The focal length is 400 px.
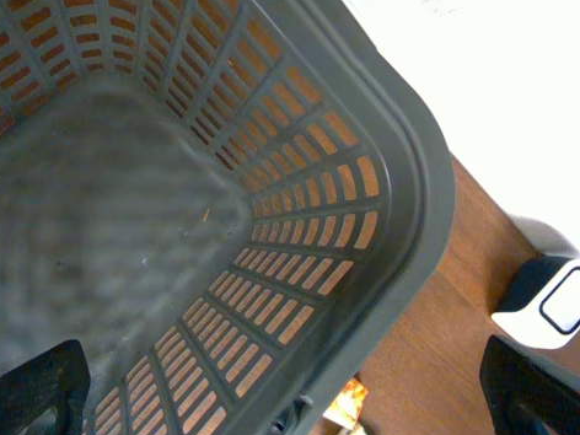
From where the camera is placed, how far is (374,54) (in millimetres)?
210

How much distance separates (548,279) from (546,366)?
547 mm

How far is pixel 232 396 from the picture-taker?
21.9 centimetres

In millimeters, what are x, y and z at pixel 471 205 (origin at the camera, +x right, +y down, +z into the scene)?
(267, -17, 588)

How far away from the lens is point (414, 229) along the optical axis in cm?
21.3

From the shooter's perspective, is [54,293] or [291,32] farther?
[54,293]

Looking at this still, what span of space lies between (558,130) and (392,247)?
36.2 cm

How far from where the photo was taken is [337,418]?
462mm

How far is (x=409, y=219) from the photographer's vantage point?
0.217 meters

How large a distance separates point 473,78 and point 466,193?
0.180m

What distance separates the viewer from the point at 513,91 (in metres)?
0.450

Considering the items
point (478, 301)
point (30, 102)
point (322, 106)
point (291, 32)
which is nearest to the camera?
point (291, 32)

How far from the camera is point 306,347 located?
0.204 meters

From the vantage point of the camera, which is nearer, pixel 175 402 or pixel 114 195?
pixel 175 402

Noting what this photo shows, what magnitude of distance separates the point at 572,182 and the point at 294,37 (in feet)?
1.489

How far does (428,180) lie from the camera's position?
0.700 ft

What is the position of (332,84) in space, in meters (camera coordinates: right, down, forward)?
(0.023, -0.073, 0.219)

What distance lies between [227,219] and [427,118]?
0.264 metres

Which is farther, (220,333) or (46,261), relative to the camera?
(46,261)

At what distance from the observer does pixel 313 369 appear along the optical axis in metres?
0.189

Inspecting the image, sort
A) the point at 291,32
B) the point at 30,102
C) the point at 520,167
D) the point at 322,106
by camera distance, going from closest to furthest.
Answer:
1. the point at 291,32
2. the point at 322,106
3. the point at 30,102
4. the point at 520,167

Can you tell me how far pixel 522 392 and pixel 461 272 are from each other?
0.537m

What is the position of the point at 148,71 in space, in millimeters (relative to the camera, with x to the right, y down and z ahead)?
(-134, -137, 374)
